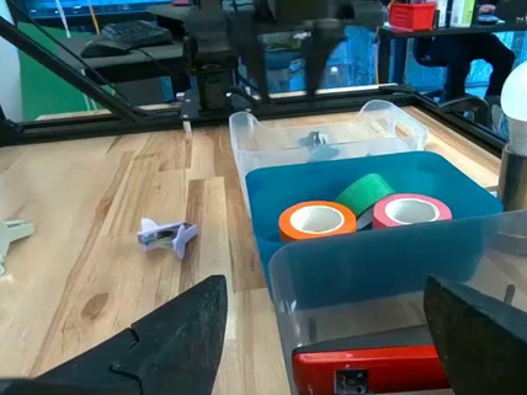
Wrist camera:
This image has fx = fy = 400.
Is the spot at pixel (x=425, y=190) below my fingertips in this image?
No

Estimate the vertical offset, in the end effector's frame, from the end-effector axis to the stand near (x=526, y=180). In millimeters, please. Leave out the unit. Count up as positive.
-32

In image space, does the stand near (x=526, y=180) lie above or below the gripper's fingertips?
Above

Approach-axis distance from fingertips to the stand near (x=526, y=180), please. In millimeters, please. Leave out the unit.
237

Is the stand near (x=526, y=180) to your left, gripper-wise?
No

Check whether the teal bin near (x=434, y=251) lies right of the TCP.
Yes

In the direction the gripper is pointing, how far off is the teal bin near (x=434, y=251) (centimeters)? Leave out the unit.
16.0

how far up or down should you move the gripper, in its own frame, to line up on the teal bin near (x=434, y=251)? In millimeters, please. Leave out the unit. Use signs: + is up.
-63

